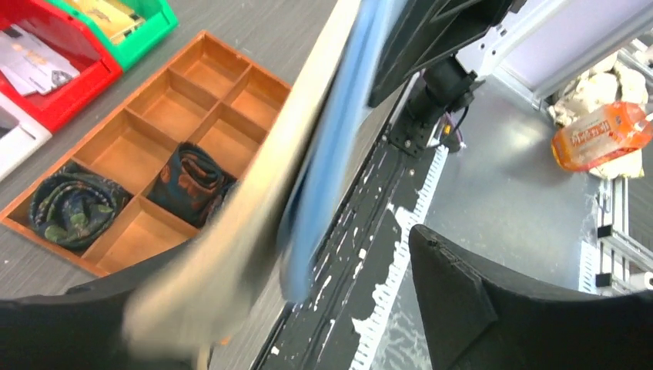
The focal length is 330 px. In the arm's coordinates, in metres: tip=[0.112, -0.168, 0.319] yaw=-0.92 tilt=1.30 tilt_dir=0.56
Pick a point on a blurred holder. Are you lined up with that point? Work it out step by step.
Blurred holder: pixel (323, 154)
Going straight down, the gripper lands at: (242, 295)
Offset right in the image ≈ -0.021 m (measured parallel to the ground, though from here the point appears right of the landing spot)
Offset up in the image ≈ -0.003 m
Image right, in the arm's axes = (cos(yaw), sin(yaw)) = (cos(-0.92), sin(-0.92)) = (0.606, -0.796)
Image up, in the arm's axes = (-sin(yaw), cos(yaw)) = (0.796, 0.606)
Move = offset right × image right + offset up × image up = -0.021 × (0.606, -0.796) + (-0.003) × (0.796, 0.606) = (-0.015, 0.015) m
Goal = tip + move = (0.112, -0.168) + (-0.015, 0.015) = (0.097, -0.153) m
Length of the move = √((-0.015)² + 0.015²) = 0.021 m
Lined up (within 0.02 m)? 0.021 ≥ 0.02, so no
